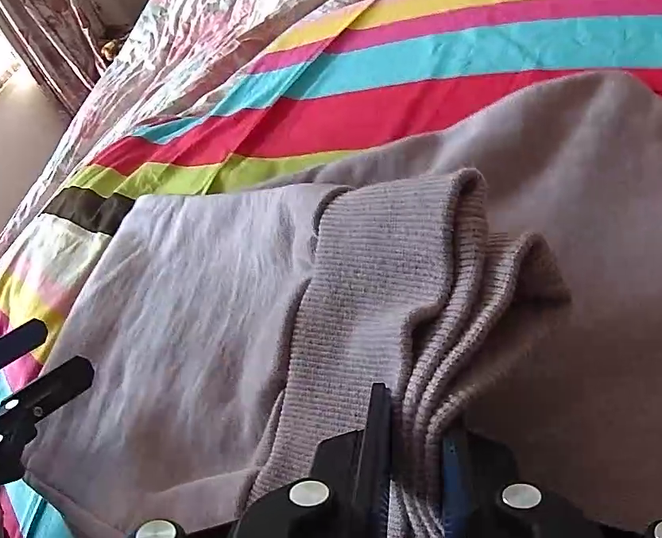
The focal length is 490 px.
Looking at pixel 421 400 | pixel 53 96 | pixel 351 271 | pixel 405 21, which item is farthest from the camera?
pixel 53 96

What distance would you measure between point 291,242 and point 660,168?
0.15m

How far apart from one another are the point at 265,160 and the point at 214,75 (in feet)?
2.44

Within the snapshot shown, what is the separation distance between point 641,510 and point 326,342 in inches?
3.89

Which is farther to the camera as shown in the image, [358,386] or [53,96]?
[53,96]

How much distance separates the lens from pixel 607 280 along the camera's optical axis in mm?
140

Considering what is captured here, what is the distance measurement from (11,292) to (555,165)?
0.58m

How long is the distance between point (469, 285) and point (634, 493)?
73mm

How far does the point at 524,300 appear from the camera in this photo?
115 mm

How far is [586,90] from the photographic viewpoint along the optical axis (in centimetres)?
18.3

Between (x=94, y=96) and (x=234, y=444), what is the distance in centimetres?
171.0

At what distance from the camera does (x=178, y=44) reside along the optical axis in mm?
1505

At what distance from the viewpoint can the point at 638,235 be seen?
14.1cm

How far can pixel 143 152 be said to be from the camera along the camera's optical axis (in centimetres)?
56.8

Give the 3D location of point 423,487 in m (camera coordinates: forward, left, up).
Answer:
(0.098, -0.019, -0.048)

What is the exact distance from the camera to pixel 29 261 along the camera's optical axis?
504mm

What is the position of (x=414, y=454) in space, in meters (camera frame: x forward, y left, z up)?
(0.100, -0.017, -0.041)

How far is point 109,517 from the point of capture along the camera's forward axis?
0.19 m

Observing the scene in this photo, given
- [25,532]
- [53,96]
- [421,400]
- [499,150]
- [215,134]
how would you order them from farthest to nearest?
[53,96], [215,134], [25,532], [499,150], [421,400]

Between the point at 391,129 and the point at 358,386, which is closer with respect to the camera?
the point at 358,386

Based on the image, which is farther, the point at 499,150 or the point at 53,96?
the point at 53,96

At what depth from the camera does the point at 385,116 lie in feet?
0.98

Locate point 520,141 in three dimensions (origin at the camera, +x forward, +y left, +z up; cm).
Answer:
(19.0, -7.8, 5.4)
